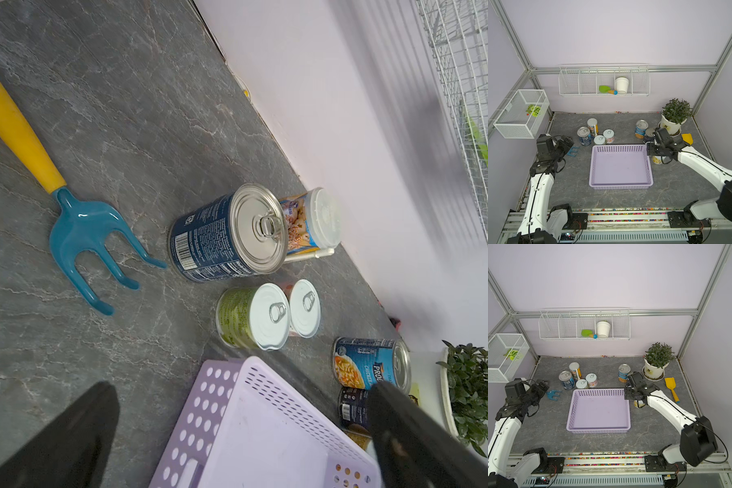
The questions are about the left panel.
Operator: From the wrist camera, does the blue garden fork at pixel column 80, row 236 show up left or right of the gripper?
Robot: Left for the blue garden fork at pixel column 80, row 236.
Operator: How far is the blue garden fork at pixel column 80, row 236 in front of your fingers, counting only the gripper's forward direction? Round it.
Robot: 16 cm more.
